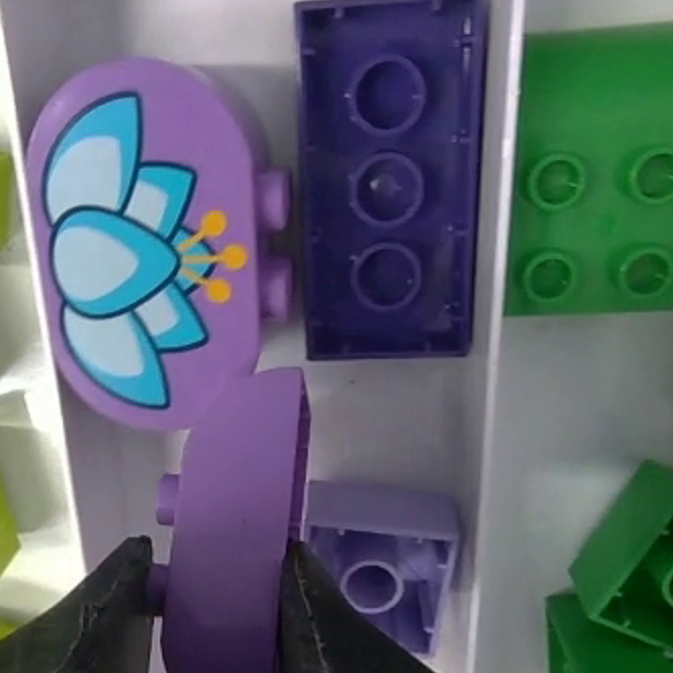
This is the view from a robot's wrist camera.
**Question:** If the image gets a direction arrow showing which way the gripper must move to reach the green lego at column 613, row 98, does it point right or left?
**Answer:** right

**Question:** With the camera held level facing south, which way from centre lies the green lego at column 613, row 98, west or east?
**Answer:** west

